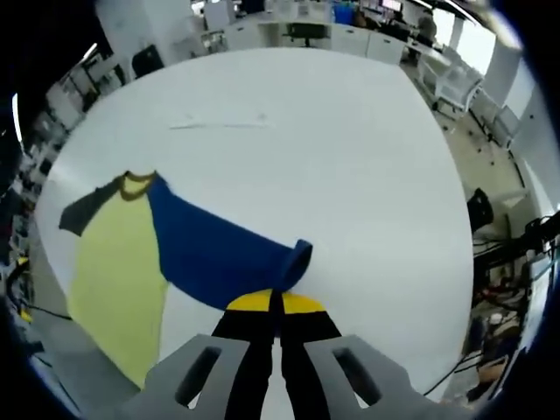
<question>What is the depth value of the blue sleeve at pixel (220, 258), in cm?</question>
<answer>It's about 25 centimeters away.</answer>
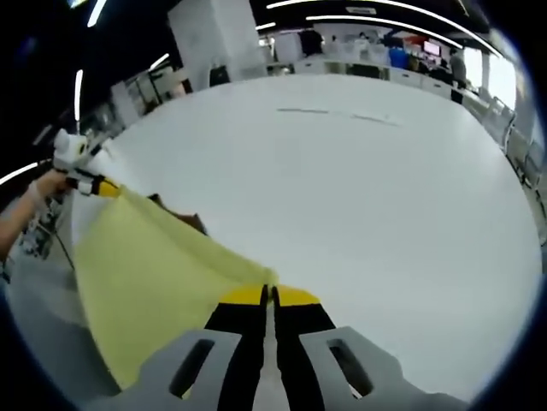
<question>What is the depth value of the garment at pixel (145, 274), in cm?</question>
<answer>It's about 16 centimeters away.</answer>
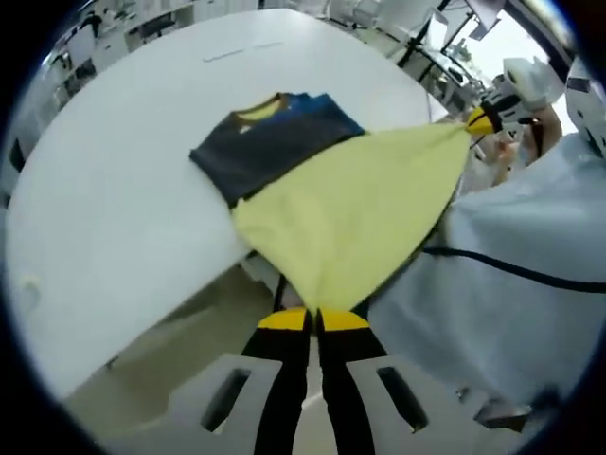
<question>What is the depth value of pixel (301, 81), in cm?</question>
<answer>It's about 44 centimeters away.</answer>
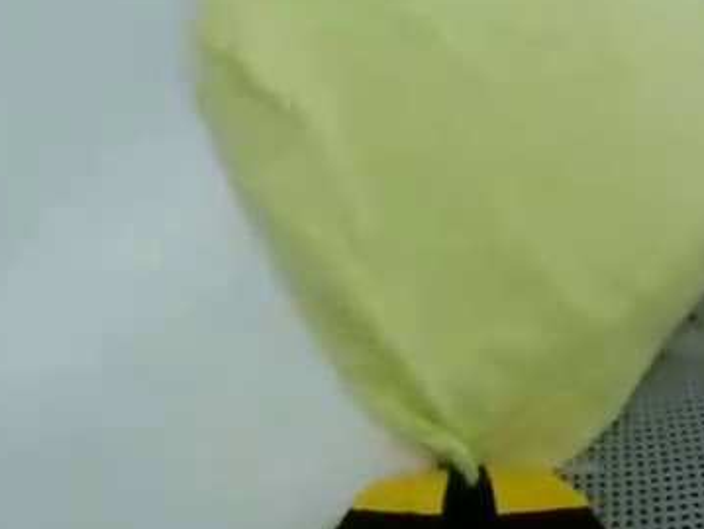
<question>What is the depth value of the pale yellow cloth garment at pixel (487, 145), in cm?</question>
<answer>It's about 13 centimeters away.</answer>
